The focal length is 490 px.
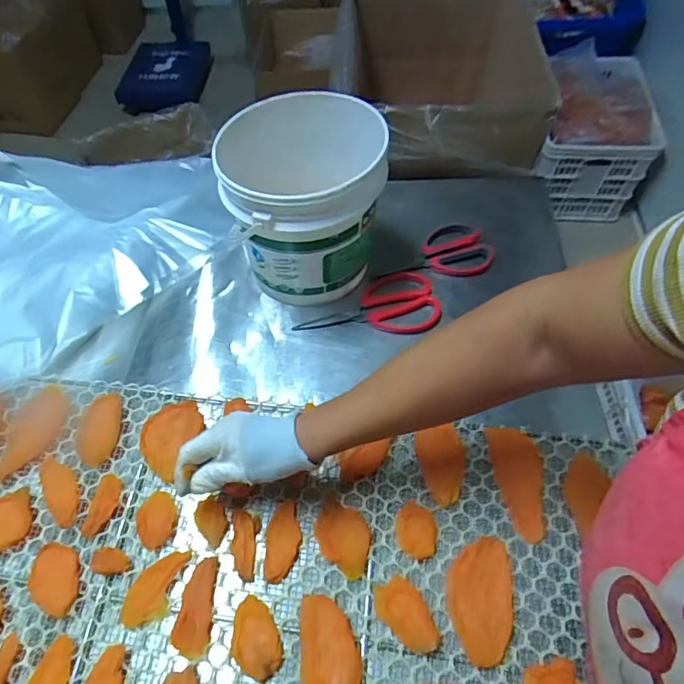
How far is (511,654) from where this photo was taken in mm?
425

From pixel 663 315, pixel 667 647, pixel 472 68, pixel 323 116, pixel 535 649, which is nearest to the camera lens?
pixel 667 647

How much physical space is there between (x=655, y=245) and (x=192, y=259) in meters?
0.566

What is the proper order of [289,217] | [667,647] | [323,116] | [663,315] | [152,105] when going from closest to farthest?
[667,647] < [663,315] < [289,217] < [323,116] < [152,105]

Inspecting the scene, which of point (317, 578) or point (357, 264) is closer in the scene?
point (317, 578)

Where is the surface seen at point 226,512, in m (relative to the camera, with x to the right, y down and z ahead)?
(-0.125, 0.183, 0.492)

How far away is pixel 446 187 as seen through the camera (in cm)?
80.3

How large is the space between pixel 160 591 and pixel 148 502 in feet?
0.306

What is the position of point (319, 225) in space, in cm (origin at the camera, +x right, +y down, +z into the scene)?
(-3.0, -12.1, 55.5)

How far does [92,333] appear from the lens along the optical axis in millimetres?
616

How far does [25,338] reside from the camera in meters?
0.592

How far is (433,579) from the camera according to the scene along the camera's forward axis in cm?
46.0

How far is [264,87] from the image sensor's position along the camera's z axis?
56.67 inches

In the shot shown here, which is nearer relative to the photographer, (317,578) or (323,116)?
(317,578)

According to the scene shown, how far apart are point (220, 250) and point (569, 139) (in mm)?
1126

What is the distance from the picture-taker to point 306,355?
0.624 m

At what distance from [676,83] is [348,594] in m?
1.652

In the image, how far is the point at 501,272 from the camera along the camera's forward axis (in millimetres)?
680

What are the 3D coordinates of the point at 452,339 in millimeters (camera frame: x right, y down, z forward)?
(82, 2, 397)

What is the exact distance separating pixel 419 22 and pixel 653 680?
3.392 feet

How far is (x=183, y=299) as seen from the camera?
677 mm

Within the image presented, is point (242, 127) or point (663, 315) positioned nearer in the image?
point (663, 315)

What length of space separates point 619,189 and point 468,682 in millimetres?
1516
